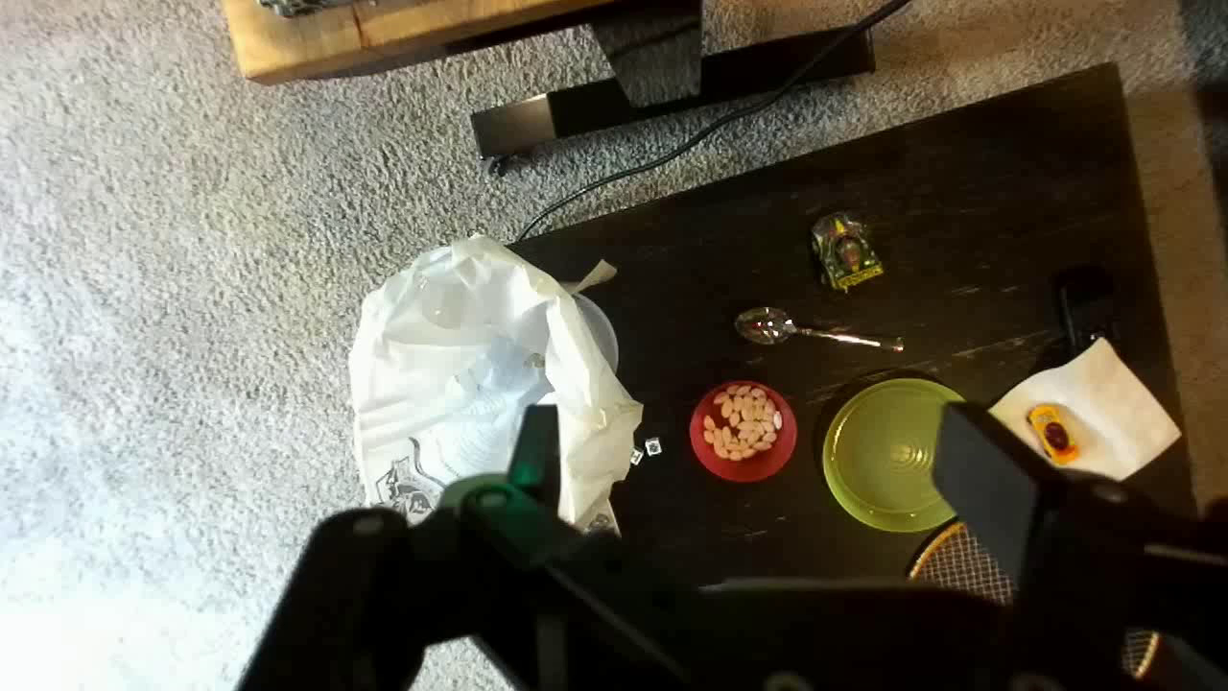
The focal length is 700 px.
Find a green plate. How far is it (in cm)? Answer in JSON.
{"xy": [880, 442], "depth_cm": 83.2}
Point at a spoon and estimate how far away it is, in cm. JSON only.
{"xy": [765, 324], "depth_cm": 82.0}
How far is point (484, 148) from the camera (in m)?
1.15
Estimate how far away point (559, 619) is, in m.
0.09
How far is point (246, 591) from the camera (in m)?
1.45
